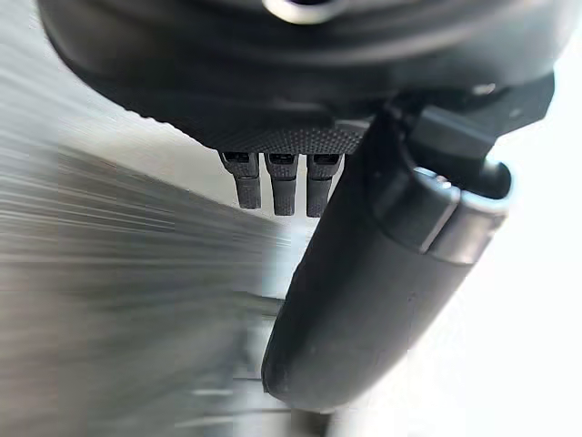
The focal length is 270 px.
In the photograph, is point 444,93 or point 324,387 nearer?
point 444,93

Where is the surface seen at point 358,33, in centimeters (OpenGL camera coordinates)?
(0.8, 2.8, -3.8)

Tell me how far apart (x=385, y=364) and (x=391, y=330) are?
12 millimetres

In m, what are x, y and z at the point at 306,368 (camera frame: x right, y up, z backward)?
(0.000, -0.036, -0.072)

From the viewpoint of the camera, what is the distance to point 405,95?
0.148ft

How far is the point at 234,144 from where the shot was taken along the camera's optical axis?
0.069 metres

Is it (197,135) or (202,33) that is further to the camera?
(197,135)

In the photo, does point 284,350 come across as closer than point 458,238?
No

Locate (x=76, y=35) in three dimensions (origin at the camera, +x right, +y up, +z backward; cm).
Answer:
(-3.6, 3.1, -4.2)

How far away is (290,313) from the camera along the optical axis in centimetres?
7.3

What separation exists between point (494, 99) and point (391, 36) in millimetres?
20

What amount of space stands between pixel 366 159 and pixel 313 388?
0.062m

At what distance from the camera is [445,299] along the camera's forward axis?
53mm

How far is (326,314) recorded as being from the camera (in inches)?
2.43

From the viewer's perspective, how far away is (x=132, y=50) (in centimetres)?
4.3

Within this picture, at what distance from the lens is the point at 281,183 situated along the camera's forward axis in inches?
5.43

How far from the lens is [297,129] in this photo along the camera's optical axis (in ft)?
0.182

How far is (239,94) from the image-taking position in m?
0.047

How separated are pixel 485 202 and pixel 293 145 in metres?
0.042
